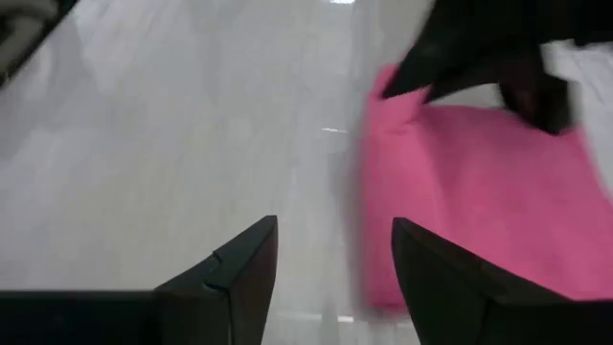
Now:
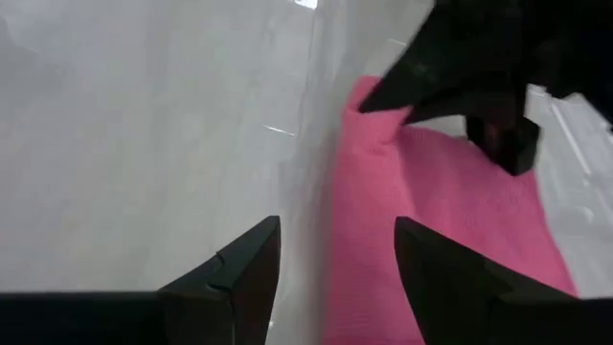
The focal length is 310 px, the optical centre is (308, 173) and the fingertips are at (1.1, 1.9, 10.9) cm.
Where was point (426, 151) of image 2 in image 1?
[456, 126]
